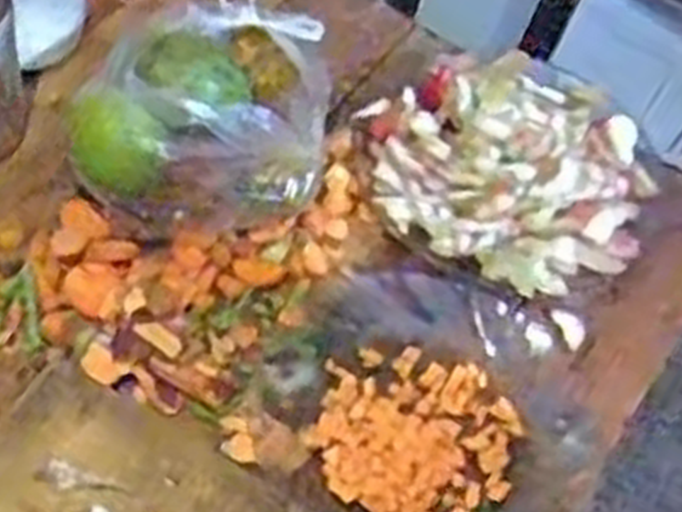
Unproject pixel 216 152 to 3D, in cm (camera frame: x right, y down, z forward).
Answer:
(-7.1, -5.9, 64.7)

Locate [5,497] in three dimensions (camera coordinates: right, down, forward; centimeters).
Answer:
(-17.2, 12.4, 57.6)

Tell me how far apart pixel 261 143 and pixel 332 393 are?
0.148 meters

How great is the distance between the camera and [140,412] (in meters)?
0.626

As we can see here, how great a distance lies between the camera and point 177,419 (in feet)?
2.066

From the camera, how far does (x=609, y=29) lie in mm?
1716

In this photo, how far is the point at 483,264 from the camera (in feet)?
2.266

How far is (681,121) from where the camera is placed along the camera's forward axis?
1759 mm

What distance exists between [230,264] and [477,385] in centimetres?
15.9

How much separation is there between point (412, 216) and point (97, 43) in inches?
11.18

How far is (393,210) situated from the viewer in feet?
2.311

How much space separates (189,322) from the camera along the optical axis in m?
0.654

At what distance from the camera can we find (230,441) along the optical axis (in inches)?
24.60

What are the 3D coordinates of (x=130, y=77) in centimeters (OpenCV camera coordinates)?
(-12.3, -10.4, 65.9)

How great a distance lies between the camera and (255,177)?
2.188ft
